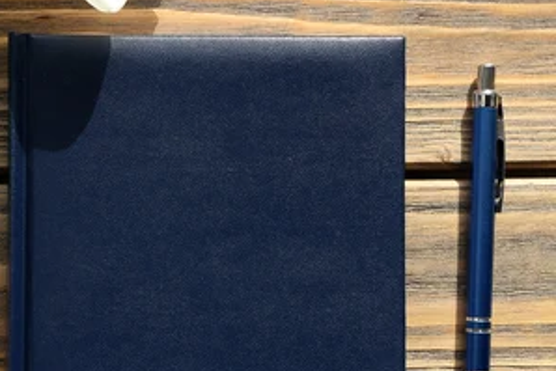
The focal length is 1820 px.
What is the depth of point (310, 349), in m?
0.695
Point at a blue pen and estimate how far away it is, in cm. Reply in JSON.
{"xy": [484, 237], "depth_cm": 70.5}
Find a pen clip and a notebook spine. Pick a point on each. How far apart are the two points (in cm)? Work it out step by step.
Pen clip: at (499, 159), depth ≈ 71.2 cm
Notebook spine: at (19, 306), depth ≈ 69.3 cm
Offset in the image plane ≈ 19.4 cm
Depth offset = 71.2 − 69.3 = 1.9 cm
Total distance = √(offset in the image plane² + depth offset²) = √(19.4² + 1.9²) = 19.5 cm
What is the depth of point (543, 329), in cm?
71.4
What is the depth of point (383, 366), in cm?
69.5
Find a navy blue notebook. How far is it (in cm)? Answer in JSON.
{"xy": [206, 308], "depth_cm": 69.5}
